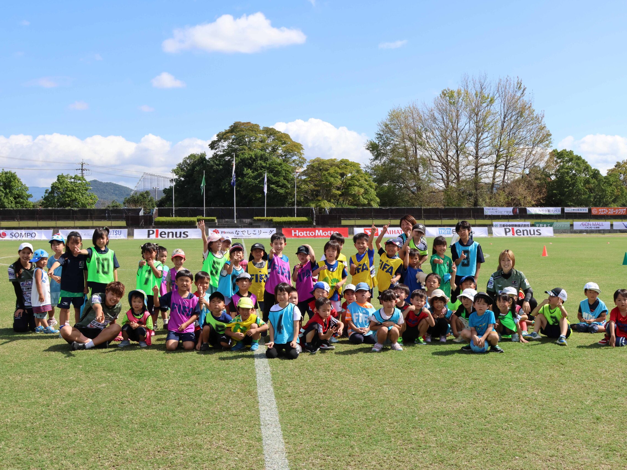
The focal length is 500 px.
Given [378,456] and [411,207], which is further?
[411,207]

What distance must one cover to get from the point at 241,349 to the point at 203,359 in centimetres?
61

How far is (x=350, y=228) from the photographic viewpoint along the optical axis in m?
43.1

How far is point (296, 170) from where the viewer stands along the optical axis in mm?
47492

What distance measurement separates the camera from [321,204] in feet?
176

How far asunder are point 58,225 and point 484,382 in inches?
1902

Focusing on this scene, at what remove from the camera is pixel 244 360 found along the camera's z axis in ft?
19.8

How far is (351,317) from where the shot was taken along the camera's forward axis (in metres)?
6.84

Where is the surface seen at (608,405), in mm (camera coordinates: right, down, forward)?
(2621, 1519, 4453)

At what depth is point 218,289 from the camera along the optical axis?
7.30 meters

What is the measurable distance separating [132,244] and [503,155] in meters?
39.3

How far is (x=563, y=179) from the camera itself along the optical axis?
199 feet

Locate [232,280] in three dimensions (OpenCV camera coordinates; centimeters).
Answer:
(-115, 65, 717)

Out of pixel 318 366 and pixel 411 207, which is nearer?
pixel 318 366

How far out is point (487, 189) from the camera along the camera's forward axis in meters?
52.8

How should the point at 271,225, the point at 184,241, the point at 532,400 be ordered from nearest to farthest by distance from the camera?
the point at 532,400, the point at 184,241, the point at 271,225

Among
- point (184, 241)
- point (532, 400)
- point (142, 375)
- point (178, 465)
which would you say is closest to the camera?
point (178, 465)

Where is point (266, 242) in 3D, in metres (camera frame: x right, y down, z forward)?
(-2.73, 0.46, 29.36)

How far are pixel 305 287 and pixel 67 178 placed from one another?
7309 centimetres

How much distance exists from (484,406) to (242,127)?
65.2 m

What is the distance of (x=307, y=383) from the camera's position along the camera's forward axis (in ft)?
17.0

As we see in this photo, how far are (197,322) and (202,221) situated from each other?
6.42ft

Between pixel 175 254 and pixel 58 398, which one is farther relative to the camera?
pixel 175 254
